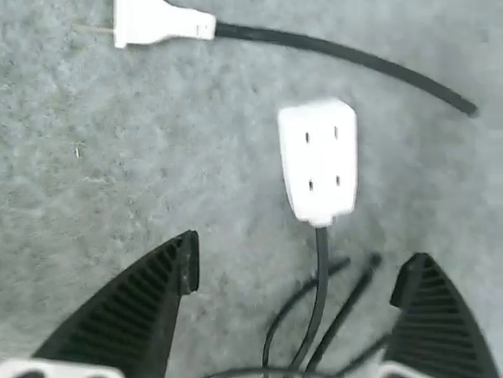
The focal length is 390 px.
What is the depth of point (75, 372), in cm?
7.3
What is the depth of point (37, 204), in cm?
18.9
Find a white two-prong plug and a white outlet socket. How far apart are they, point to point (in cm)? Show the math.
White two-prong plug: pixel (150, 21), depth ≈ 16.0 cm
White outlet socket: pixel (318, 160), depth ≈ 18.9 cm
Offset across the image ≈ 9.3 cm
Depth offset = 18.9 - 16.0 = 2.9 cm
Distance = sqrt(offset across the image^2 + depth offset^2) = sqrt(9.3^2 + 2.9^2) = 9.7 cm
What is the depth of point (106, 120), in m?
0.176
